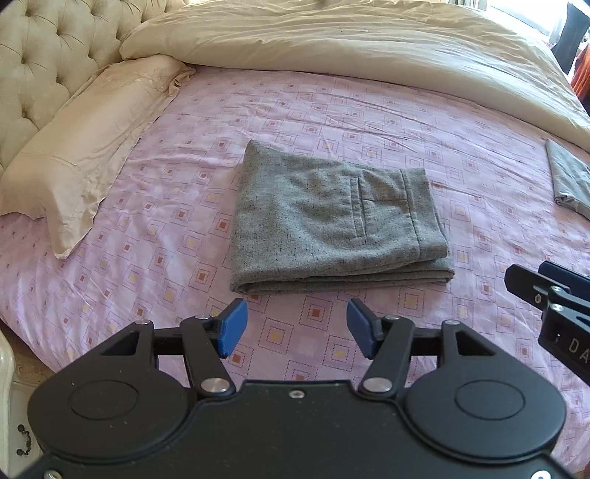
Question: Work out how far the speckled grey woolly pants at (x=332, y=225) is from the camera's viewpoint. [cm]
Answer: 33.4 centimeters

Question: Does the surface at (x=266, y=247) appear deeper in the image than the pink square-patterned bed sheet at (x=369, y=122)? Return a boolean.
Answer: False

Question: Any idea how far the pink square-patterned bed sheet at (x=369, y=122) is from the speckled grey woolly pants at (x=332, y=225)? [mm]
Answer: 296 millimeters

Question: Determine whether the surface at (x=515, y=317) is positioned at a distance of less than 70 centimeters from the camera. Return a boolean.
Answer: True

